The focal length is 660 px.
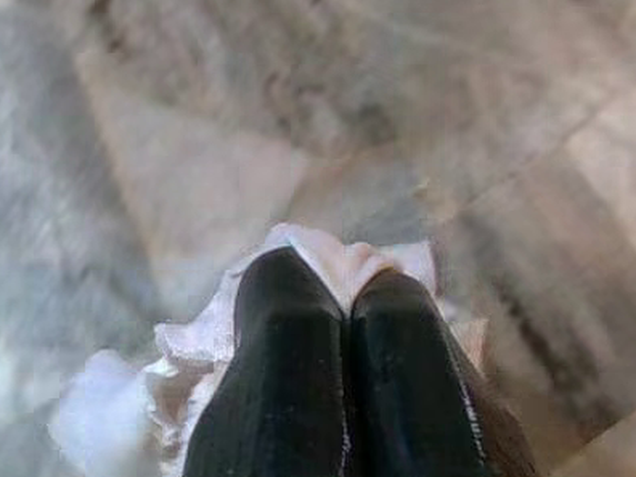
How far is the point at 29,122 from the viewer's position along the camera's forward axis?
2.475 ft

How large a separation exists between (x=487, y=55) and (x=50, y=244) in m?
0.572

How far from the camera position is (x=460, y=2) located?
0.843 m

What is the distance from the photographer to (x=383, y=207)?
739 mm

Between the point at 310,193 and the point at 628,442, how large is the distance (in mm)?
424

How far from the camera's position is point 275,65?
2.622 feet

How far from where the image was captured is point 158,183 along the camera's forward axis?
0.733m

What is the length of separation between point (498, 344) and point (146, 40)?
0.553 metres

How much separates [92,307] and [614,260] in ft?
1.902

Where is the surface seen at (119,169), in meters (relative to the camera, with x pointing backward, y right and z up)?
(-0.738, -0.228, 0.080)

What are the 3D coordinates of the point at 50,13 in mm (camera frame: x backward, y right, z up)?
(-810, -339, 286)

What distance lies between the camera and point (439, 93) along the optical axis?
0.800 meters

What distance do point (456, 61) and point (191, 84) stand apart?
33.0 centimetres

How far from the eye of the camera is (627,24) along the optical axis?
84.6 cm

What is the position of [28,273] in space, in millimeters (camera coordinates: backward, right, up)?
(-688, -313, -38)

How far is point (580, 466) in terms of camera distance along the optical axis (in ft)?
2.167

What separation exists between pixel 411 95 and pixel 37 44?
1.536 ft

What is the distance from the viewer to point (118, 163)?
0.741 metres
